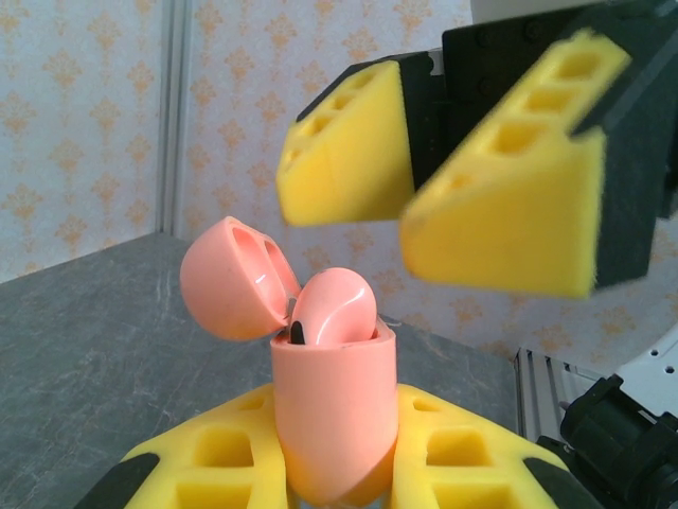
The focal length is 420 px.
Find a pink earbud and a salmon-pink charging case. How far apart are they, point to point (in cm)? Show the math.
Pink earbud: at (335, 310), depth ~ 6.8 cm
Salmon-pink charging case: at (335, 386), depth ~ 6.0 cm
Gap across the image ~ 1.0 cm
Depth gap = 6.8 - 6.0 = 0.8 cm
Total distance = sqrt(gap across the image**2 + depth gap**2) = sqrt(1.0**2 + 0.8**2) = 1.3 cm
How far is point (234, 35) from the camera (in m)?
0.717
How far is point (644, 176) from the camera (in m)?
0.082
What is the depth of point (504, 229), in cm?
7.8
